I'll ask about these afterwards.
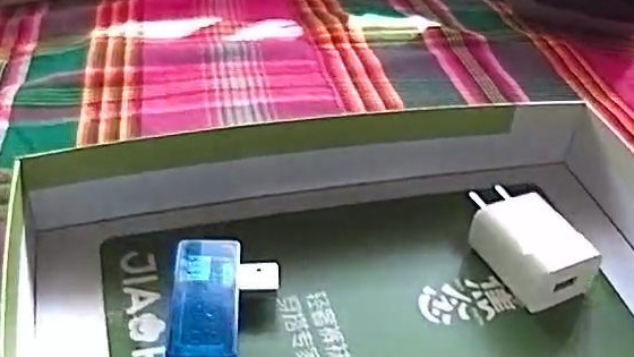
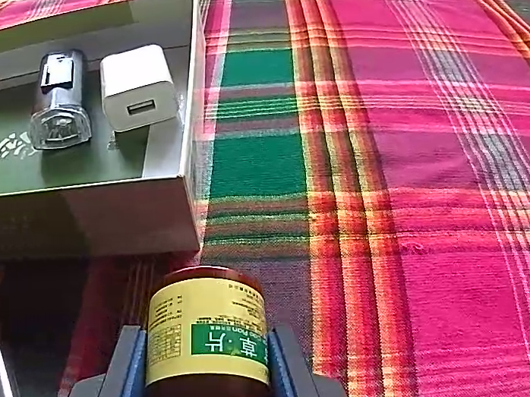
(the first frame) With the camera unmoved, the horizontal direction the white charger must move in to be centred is left.
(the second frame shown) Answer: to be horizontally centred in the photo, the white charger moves right.
